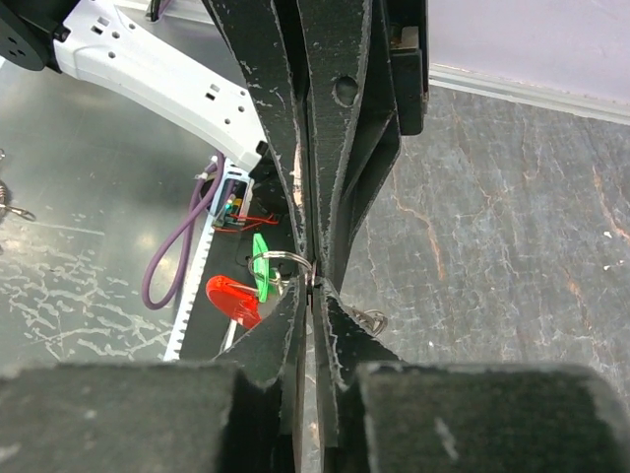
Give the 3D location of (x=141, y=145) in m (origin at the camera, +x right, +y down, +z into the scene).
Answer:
(-0.226, -0.119, 0.553)

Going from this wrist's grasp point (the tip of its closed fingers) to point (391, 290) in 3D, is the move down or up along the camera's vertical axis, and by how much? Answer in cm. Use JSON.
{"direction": "down", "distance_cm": 4.7}

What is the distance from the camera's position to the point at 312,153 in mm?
147

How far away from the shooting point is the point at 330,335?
94mm

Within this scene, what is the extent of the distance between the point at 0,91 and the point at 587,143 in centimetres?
81.5

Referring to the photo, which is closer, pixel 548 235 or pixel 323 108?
pixel 323 108

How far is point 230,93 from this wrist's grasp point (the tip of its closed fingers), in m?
0.294

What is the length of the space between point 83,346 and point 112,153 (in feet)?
0.796

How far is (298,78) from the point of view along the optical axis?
14.1cm

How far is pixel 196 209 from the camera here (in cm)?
49.5

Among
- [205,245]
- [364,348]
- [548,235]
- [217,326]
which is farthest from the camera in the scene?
[548,235]

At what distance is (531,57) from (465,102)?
0.440ft

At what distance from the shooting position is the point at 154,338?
1.545ft

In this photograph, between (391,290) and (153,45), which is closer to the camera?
(153,45)

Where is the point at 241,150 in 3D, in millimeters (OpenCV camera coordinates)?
(-68, -80, 396)

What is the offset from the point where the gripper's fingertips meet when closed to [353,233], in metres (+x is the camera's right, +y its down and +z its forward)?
(0.018, -0.019, 0.030)

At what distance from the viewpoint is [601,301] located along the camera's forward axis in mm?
522

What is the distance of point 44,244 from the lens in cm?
49.9

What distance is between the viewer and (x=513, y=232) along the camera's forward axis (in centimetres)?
54.7

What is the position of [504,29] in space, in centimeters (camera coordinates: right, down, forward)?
(27.1, -29.6, 60.3)

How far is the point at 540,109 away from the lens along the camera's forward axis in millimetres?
618

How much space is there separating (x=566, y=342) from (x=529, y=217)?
0.161 m

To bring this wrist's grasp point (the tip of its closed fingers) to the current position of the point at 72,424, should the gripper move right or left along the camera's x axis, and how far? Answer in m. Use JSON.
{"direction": "left", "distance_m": 0.016}

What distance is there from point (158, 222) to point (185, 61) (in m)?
0.210

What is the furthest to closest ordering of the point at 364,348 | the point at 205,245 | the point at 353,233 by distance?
1. the point at 205,245
2. the point at 353,233
3. the point at 364,348

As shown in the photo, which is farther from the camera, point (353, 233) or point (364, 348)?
point (353, 233)

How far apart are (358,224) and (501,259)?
0.413m
